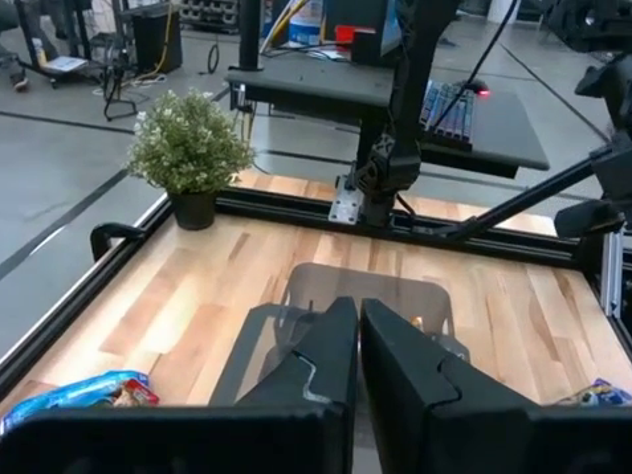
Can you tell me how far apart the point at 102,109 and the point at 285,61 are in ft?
9.34

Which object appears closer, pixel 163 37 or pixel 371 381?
pixel 371 381

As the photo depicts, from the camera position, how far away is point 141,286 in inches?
23.86

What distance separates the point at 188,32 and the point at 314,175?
3205 mm

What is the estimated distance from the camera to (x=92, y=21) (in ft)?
11.88

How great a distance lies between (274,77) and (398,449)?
105.8 centimetres

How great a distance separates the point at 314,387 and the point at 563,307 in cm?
69.3

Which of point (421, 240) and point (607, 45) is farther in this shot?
point (421, 240)

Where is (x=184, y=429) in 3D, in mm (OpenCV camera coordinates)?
(-11, 16, 34)

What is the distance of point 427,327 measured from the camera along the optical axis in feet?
1.81

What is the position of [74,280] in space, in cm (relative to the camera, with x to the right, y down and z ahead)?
(-102.1, 18.2, 181.2)

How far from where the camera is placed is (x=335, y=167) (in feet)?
9.52

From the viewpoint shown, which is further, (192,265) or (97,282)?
(192,265)

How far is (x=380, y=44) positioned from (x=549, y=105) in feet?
11.25

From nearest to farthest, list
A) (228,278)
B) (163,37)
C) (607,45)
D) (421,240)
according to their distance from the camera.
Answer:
(607,45) → (228,278) → (421,240) → (163,37)

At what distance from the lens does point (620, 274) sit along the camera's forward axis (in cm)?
65.1

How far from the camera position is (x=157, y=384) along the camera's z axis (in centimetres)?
47.7

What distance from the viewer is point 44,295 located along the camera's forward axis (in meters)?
1.73

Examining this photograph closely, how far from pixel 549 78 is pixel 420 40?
468.4 cm

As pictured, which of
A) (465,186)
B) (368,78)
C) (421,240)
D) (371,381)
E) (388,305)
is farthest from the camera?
(465,186)

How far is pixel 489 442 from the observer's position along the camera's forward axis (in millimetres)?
42

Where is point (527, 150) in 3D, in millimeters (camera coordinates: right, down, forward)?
(487, -199, 980)

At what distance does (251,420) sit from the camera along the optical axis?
1.35 inches
